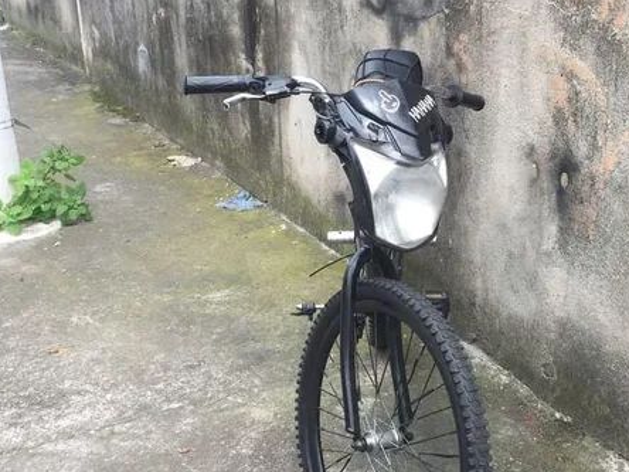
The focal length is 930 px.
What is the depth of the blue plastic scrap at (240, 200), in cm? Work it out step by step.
Edge pixels: (217, 206), (263, 203)
Actual span ≈ 25.4 cm
Apparent span = √((263 − 217)² + (206 − 203)²) = 46 px
Depth = focal length × actual span / apparent span = 930 × 25.4 / 46 = 513.5 cm
